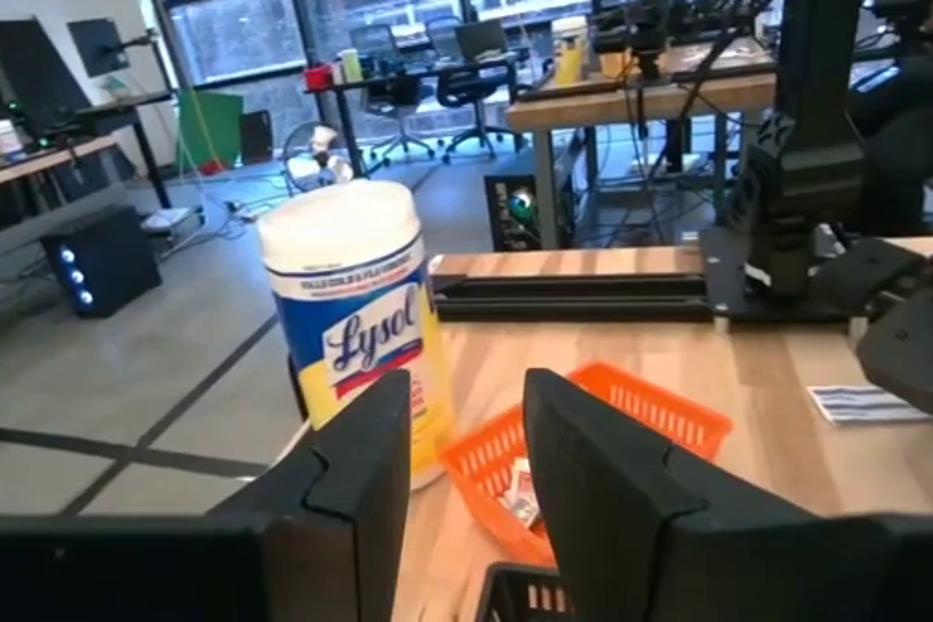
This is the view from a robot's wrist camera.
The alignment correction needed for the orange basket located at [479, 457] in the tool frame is 32 millimeters to the right and 187 millimeters down.
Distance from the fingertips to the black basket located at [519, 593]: 241 millimeters.
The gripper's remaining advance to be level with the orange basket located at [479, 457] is 249 millimeters.
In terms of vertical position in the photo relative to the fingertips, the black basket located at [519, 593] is further down.
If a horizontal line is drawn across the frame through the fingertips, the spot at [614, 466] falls below it.
